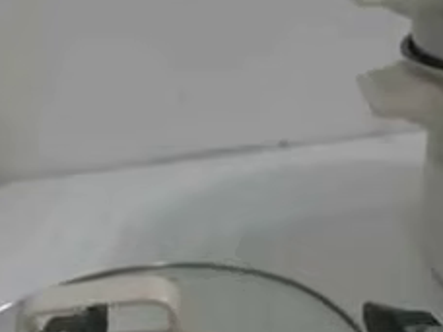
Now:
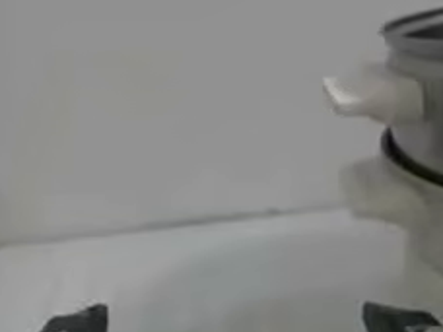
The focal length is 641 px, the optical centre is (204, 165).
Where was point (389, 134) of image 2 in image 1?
[411, 41]
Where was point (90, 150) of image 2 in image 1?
[98, 82]
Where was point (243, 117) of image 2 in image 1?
[254, 46]
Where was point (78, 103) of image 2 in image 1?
[86, 34]
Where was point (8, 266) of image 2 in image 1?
[18, 199]
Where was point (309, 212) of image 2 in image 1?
[321, 144]
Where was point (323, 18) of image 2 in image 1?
out of view
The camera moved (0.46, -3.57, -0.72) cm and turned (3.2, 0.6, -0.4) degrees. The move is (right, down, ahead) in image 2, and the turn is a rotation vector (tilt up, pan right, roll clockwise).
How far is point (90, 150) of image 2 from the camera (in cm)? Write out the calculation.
In image 1: (98, 82)
Lens distortion: small
With the camera's turn undone = (98, 82) rotated by (-3.2, -0.6, 0.4) degrees = (92, 117)
Shift in y = 117 − 150 = -33 px
Pixels from centre = 117 − 165 = -48 px
Depth = (focal length × move down − pixels from centre × move ahead) ÷ shift = (641 × (-3.57) − (-48) × (-0.72)) ÷ (-33) = (-2288.37 − 34.56) ÷ (-33) = -2322.93 ÷ (-33) = 70.4 cm
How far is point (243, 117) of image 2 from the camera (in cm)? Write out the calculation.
In image 1: (254, 46)
Lens distortion: small
With the camera's turn undone = (254, 46) rotated by (-3.2, -0.6, 0.4) degrees = (248, 83)
Shift in y = 83 − 117 = -34 px
Pixels from centre = 83 − 165 = -82 px
Depth = (focal length × move down − pixels from centre × move ahead) ÷ shift = (641 × (-3.57) − (-82) × (-0.72)) ÷ (-34) = (-2288.37 − 59.04) ÷ (-34) = -2347.41 ÷ (-34) = 69.0 cm
